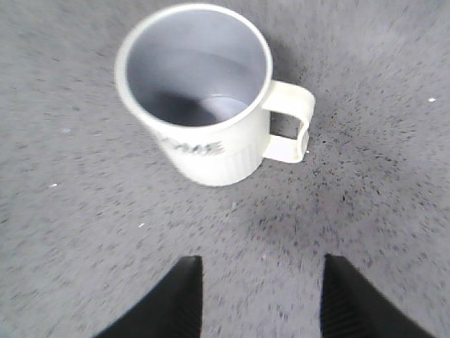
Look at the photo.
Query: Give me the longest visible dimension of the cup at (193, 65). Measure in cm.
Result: It measures roughly 12.0cm.
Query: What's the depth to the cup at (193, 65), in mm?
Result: Around 290mm.
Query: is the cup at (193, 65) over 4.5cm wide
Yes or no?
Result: Yes.
